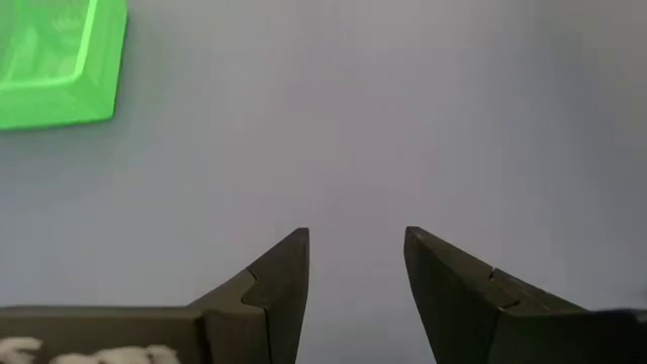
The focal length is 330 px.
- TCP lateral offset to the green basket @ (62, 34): 9.3 inches to the left.
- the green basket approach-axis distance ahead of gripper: 8.2 inches.
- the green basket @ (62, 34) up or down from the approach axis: Up.
